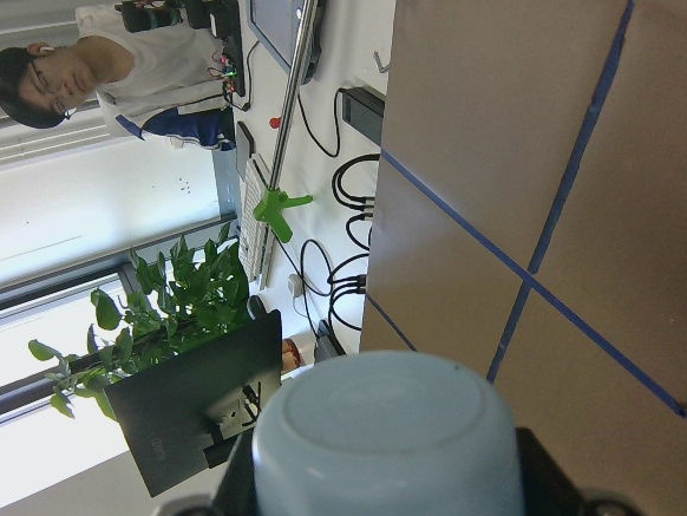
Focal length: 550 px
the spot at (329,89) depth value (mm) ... 850
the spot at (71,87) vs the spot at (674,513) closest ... spot at (674,513)
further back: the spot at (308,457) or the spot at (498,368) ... spot at (498,368)
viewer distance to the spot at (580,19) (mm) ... 371
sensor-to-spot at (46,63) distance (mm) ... 1240
